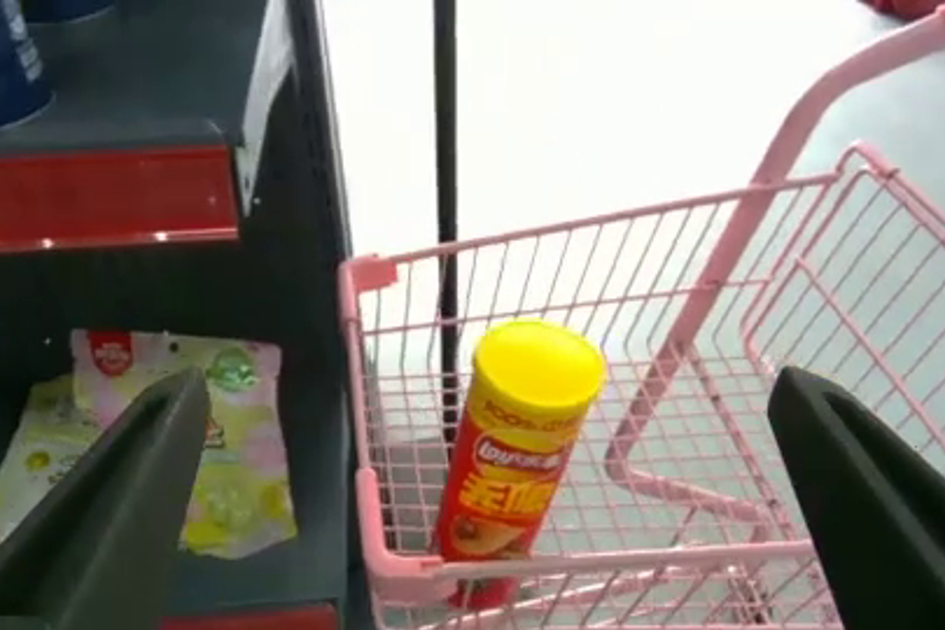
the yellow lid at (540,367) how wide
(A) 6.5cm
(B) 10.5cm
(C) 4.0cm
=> (A)
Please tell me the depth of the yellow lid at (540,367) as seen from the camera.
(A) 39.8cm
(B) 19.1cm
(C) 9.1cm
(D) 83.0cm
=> (A)
